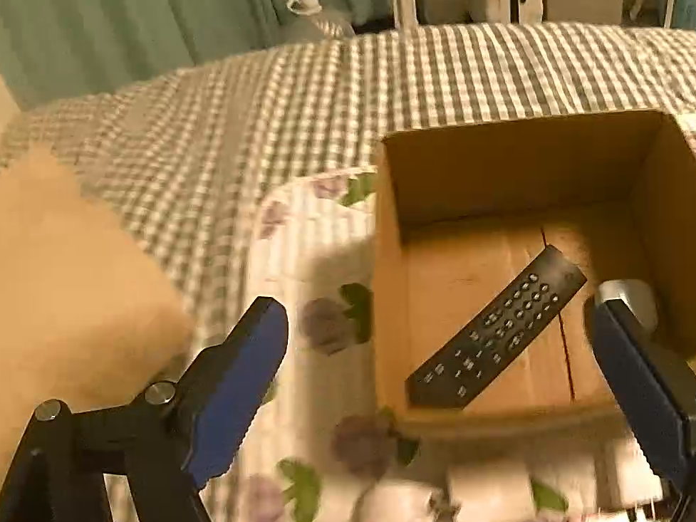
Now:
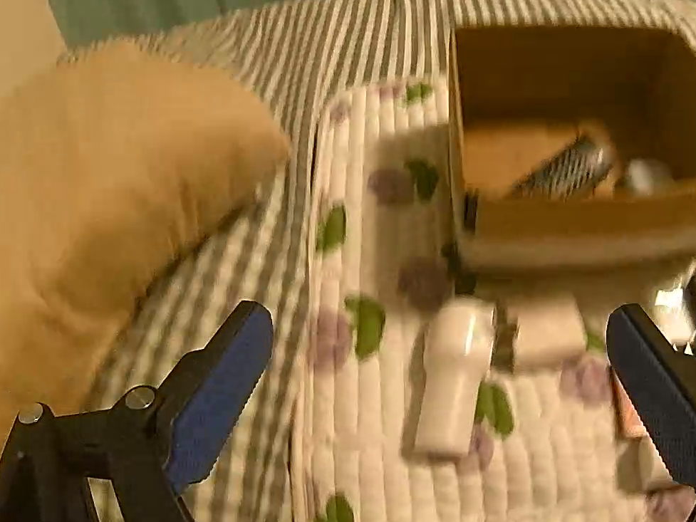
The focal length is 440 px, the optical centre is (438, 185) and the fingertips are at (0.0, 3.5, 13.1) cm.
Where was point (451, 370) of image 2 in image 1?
out of view
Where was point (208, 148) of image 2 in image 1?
[96, 355]
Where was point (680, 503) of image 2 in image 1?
out of view
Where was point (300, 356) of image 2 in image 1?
out of view
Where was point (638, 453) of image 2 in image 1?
out of view
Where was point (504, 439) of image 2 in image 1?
out of view
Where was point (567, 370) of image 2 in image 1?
out of view
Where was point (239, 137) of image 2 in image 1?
[128, 339]
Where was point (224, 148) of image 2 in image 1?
[113, 353]
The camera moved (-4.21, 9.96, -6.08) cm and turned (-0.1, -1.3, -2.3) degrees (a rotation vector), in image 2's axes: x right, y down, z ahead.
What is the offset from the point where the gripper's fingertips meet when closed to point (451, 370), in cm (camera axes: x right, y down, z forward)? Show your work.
In image 1: out of view, so can't triangulate
Depth by eye ≈ 24.5 cm
Right of the camera ≈ 0.7 cm
Down from the camera ≈ 10.9 cm
From the fingertips = (right, down, depth) - fingertips = (0.7, 10.9, 24.5) - (0.0, 3.5, 13.1) = (0.7, 7.4, 11.4) cm
If I closed now, would that point be between the fingertips? no
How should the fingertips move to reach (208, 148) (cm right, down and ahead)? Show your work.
In image 1: (96, 355)
Lens distortion: too large to triangulate
Depth by eye ≈ 22.9 cm
Right of the camera ≈ -13.3 cm
Down from the camera ≈ -2.2 cm
From the fingertips = (right, down, depth) - fingertips = (-13.3, -2.2, 22.9) - (0.0, 3.5, 13.1) = (-13.3, -5.7, 9.8) cm
If I closed now, would that point be between the fingertips? no
